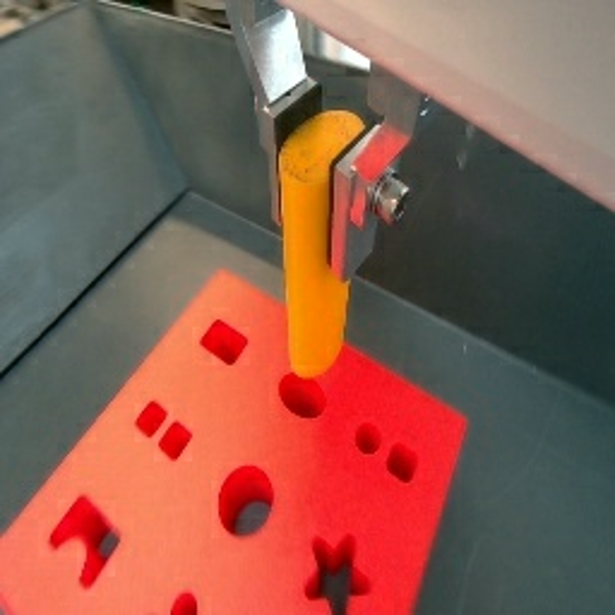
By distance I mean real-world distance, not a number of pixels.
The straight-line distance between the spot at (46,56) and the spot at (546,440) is 59.0 cm.
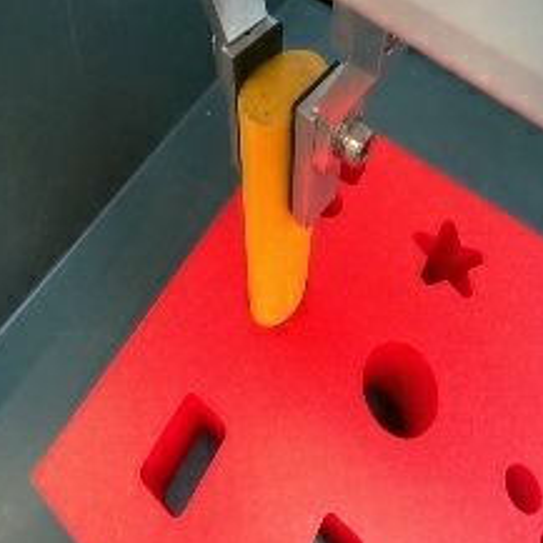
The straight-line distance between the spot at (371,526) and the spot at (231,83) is 14.1 cm.
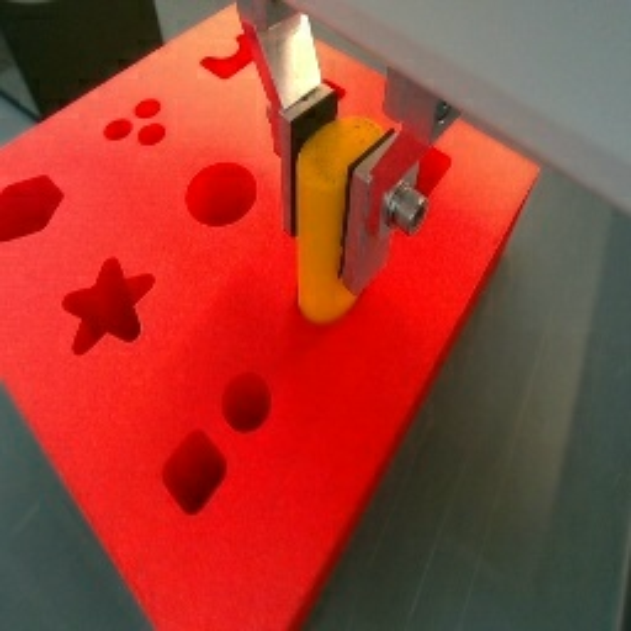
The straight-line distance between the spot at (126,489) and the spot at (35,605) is 7.2 cm.
